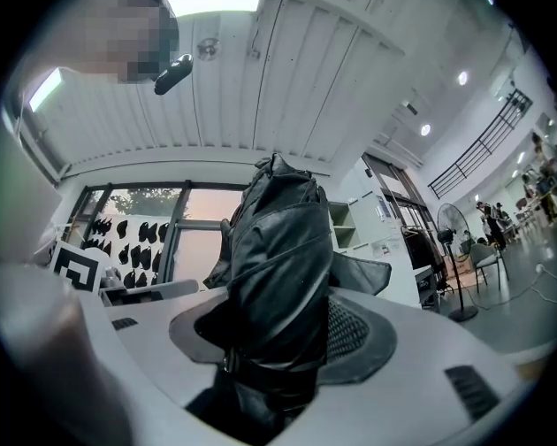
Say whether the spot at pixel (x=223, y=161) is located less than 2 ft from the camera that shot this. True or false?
False
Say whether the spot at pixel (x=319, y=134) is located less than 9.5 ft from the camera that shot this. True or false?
True
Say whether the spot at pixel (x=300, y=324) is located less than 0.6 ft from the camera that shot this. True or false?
True
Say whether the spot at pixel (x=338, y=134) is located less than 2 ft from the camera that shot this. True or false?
False
